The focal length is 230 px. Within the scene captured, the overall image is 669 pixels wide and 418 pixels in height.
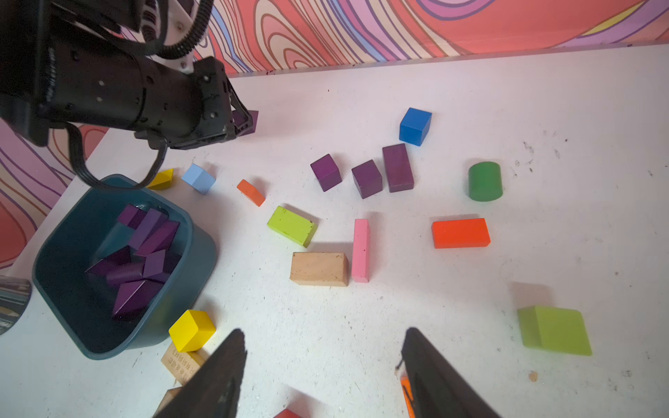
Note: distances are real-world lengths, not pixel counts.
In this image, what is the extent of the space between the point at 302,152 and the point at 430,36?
10.98 inches

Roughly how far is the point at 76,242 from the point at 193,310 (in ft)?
0.80

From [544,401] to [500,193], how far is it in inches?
6.78

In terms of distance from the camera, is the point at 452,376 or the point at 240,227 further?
the point at 240,227

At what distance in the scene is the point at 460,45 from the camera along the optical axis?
1.266 ft

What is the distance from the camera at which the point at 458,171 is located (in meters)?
0.29

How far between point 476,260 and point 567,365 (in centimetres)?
9.8

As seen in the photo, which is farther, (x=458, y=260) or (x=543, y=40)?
(x=543, y=40)

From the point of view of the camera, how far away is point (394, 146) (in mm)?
314

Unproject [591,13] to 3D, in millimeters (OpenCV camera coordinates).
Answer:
(361, -244, 314)

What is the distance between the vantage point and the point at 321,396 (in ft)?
0.76

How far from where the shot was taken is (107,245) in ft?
1.27

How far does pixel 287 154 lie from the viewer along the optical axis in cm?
37.9

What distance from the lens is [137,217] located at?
0.37 m

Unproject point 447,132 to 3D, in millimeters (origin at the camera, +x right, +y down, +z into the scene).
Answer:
(172, -97, 321)

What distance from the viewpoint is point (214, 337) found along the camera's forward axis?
28.3cm

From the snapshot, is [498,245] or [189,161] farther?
[189,161]
